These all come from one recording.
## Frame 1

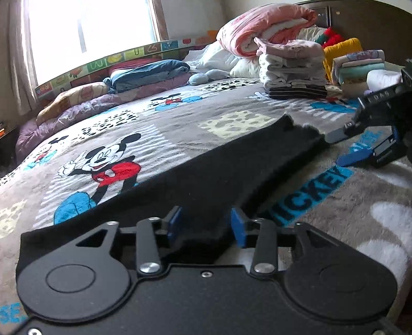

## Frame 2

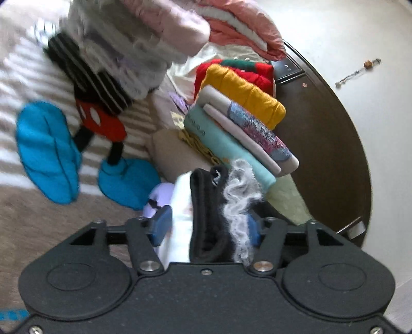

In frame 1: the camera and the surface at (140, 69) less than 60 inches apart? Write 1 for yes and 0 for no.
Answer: 1
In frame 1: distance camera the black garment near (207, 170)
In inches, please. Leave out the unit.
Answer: 8.1
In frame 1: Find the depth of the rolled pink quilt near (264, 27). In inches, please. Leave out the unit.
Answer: 31.4
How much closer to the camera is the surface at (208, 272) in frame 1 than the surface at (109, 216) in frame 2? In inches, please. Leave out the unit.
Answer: 4.6
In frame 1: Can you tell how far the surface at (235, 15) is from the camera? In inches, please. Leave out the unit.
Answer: 58.5
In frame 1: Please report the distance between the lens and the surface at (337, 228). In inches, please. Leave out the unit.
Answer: 5.6
